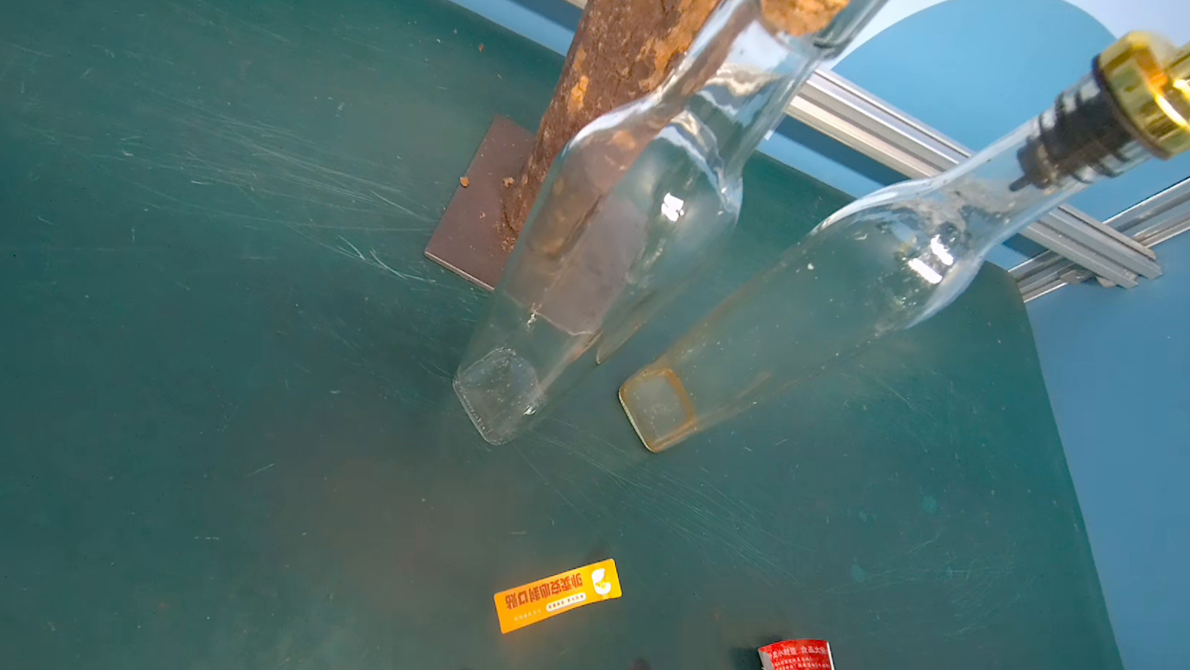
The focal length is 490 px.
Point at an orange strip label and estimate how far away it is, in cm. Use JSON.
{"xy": [557, 594], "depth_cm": 29.4}
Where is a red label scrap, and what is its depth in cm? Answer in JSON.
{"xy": [796, 661], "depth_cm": 33.0}
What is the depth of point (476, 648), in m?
0.27
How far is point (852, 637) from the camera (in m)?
0.36
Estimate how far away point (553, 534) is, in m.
0.30
